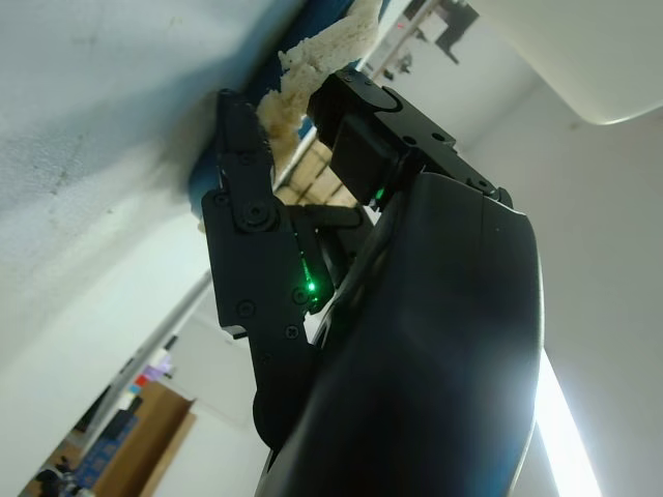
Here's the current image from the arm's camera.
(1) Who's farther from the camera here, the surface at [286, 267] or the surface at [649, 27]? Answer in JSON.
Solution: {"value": "surface at [649, 27]"}
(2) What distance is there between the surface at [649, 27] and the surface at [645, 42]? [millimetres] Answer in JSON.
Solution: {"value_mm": 7}
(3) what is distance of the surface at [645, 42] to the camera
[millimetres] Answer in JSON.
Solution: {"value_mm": 131}
